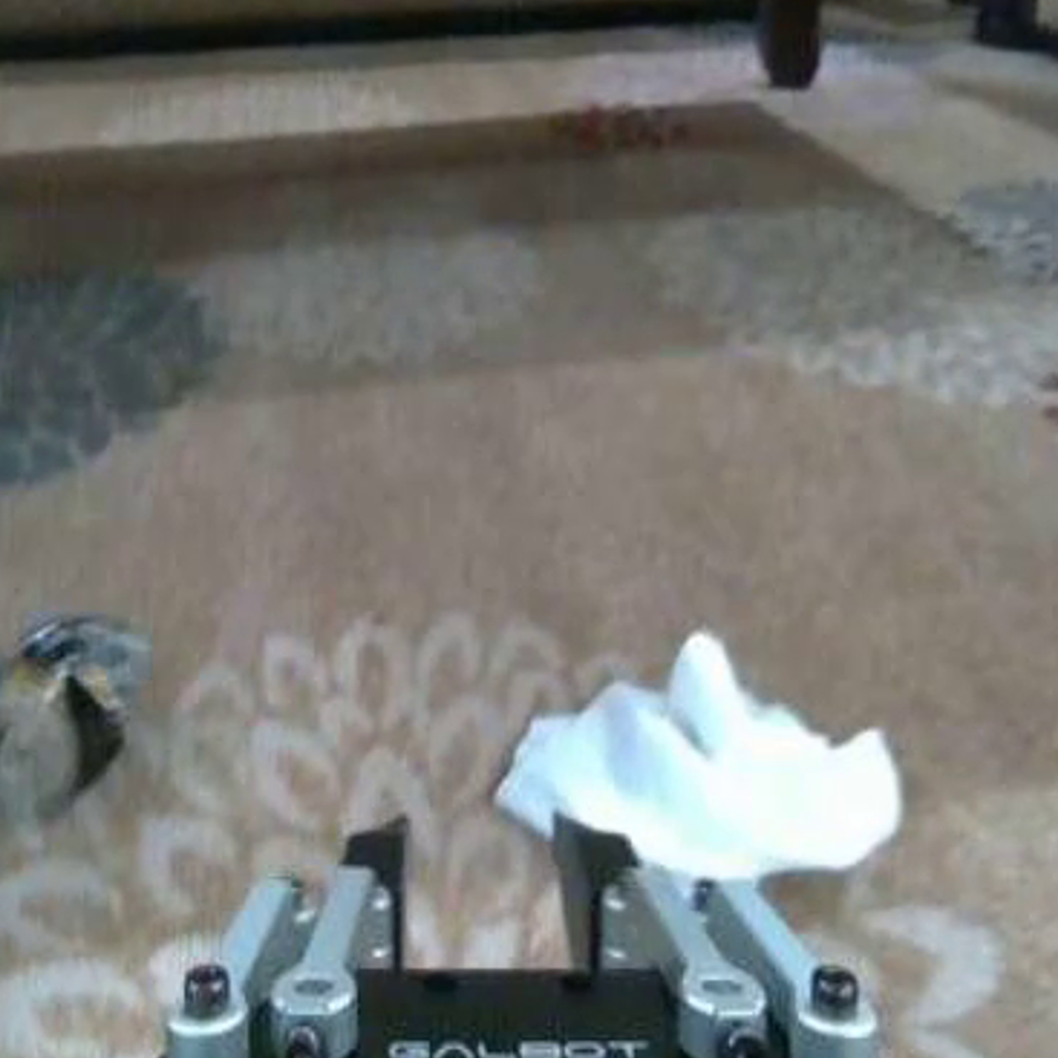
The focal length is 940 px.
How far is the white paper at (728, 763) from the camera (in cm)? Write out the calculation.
True size ≈ 14.6 cm
Edges: (557, 715), (901, 812)
Apparent size = √((901 − 557)² + (812 − 715)²) = 357 px
Distance = focal length × true size / apparent size = 940 × 14.6 / 357 = 38.4 cm
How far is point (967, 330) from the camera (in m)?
0.781
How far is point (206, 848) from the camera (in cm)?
41.0
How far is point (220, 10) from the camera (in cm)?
167.8
